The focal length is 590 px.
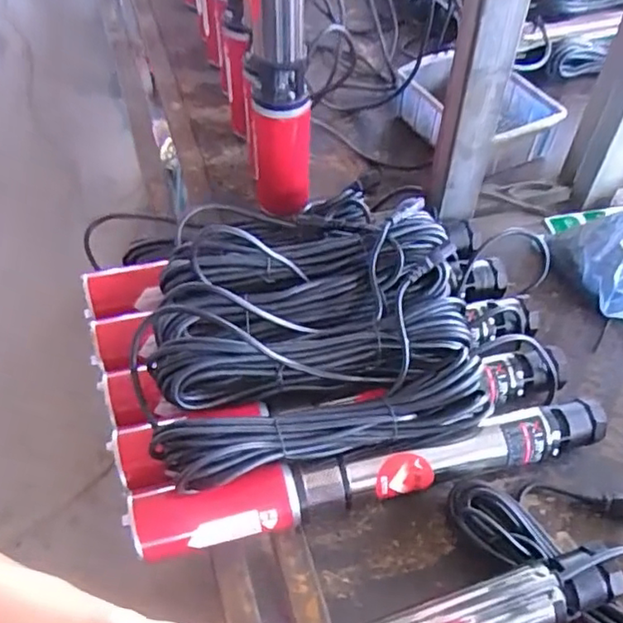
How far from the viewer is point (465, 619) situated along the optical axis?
1.579 ft

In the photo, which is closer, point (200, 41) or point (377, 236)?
point (377, 236)

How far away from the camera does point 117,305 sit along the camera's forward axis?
75.2 cm

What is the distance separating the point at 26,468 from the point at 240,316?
4.482 ft

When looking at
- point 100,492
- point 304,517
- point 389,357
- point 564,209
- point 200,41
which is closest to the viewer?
point 304,517

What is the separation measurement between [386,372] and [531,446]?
180mm

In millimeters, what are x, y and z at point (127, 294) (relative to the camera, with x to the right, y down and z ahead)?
(-231, -13, 762)

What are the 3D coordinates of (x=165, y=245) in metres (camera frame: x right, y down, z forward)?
(-0.192, -0.078, 0.813)

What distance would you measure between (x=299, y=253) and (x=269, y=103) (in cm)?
21.0

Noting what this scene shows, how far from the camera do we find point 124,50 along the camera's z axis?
1.288 meters

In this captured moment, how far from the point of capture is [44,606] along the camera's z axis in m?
0.365

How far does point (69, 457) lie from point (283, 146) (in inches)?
48.63

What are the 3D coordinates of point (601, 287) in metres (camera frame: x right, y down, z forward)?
(0.385, -0.025, 0.794)

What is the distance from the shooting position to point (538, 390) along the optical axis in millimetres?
715

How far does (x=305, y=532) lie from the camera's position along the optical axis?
61.9 cm

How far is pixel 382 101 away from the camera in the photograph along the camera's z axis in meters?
1.162

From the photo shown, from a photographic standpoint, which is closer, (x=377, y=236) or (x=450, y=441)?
(x=450, y=441)

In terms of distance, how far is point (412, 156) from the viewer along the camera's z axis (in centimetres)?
104.6

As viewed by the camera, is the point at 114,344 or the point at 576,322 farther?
the point at 576,322

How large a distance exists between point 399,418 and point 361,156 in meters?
0.603

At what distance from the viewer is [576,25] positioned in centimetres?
119.4

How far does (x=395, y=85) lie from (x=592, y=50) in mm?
377

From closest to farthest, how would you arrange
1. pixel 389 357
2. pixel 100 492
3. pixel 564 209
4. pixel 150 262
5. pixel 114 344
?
pixel 389 357 → pixel 114 344 → pixel 150 262 → pixel 564 209 → pixel 100 492
